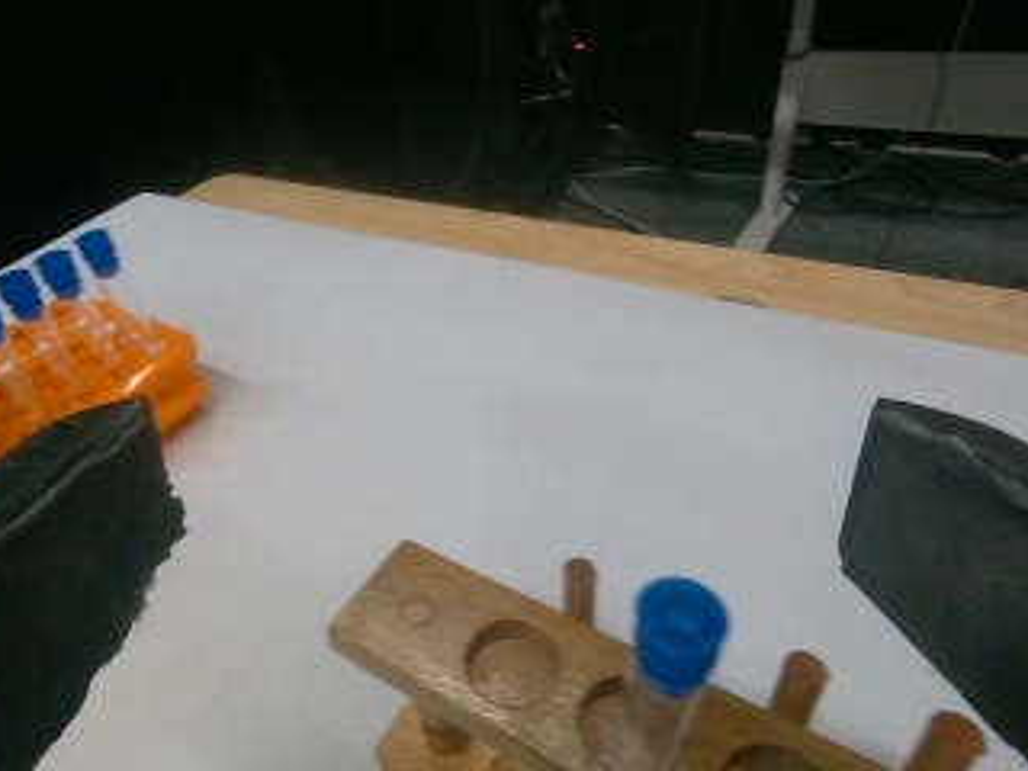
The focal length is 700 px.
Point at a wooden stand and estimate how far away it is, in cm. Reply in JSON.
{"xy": [509, 669], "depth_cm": 16.7}
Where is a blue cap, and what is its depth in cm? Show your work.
Position in the image: (682, 618)
Endpoints: (682, 579), (682, 695)
Size in the image = 695 - 579 = 116 px
Physical size ≈ 2.1 cm
Depth = focal length · physical size / size in the image = 700 · 2.1 / 116 = 12.7 cm
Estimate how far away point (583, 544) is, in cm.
29.1
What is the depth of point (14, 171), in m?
1.21
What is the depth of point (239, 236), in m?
0.57
